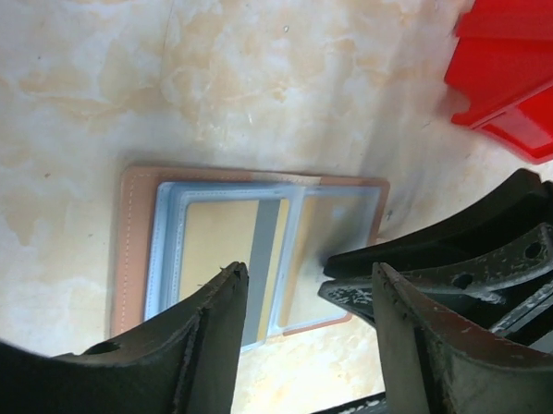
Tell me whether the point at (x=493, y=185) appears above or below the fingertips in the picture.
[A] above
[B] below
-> [A] above
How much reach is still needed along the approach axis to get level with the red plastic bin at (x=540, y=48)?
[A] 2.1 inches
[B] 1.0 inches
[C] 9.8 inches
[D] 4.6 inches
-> [D] 4.6 inches
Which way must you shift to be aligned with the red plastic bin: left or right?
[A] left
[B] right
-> [B] right
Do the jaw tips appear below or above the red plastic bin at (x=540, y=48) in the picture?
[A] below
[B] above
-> [A] below
